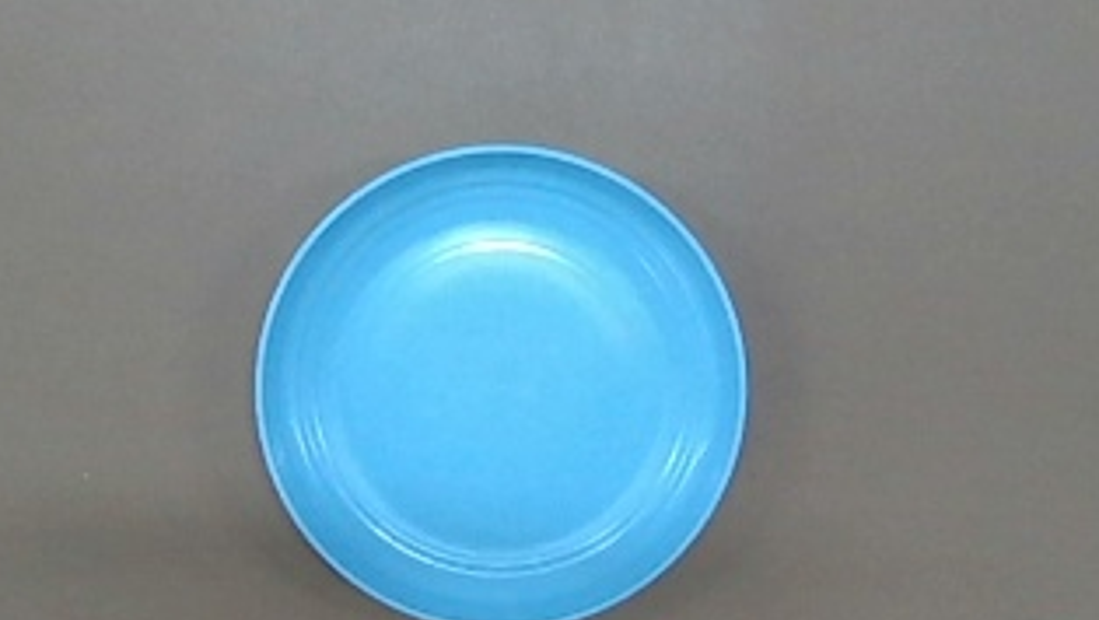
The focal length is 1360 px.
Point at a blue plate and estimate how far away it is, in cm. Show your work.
Location: (505, 376)
Edges: (257, 388), (743, 388)
Size in the image = 743 − 257 = 486 px
True size ≈ 19.7 cm
Distance = focal length × true size / size in the image = 1360 × 19.7 / 486 = 55.1 cm
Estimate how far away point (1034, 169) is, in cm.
56.7
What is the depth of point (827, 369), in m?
0.573
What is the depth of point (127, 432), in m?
0.573
